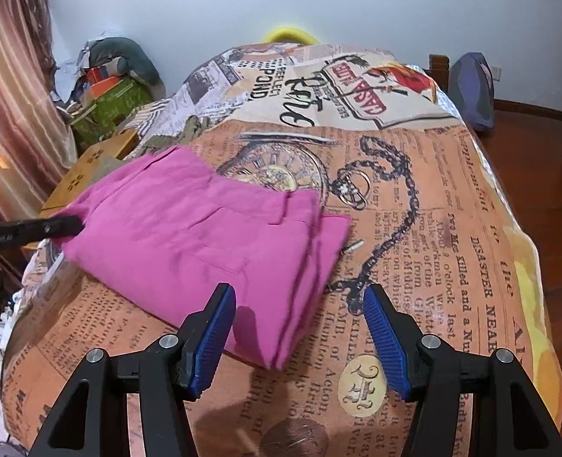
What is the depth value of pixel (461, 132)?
0.296 m

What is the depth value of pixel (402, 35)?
1.024 m

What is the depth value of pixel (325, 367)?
0.145 m

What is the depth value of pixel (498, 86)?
1.034 m

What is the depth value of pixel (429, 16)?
0.883 m

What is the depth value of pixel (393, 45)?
1.089 m

